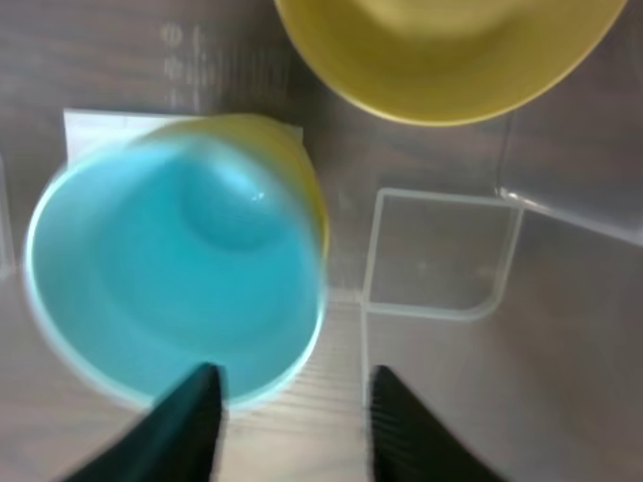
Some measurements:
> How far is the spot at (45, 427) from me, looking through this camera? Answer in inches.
It's 11.0 inches away.
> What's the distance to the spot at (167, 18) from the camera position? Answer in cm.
Roughly 20.5 centimeters.
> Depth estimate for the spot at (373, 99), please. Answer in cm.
Estimated at 16.4 centimeters.
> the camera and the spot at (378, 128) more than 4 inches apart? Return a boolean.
True
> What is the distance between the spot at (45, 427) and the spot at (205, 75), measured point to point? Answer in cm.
It's about 25.0 centimeters.
